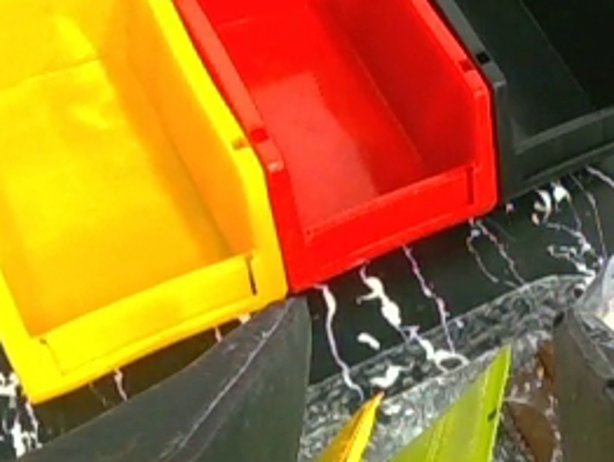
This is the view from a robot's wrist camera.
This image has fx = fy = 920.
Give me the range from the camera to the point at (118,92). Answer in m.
0.50 m from the camera.
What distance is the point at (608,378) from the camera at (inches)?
About 4 in from the camera.
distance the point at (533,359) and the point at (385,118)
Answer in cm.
18 cm or so.
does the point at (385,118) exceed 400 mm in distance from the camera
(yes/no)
yes
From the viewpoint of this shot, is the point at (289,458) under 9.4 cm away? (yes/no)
no
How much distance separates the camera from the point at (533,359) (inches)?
Roughly 15 in from the viewpoint.
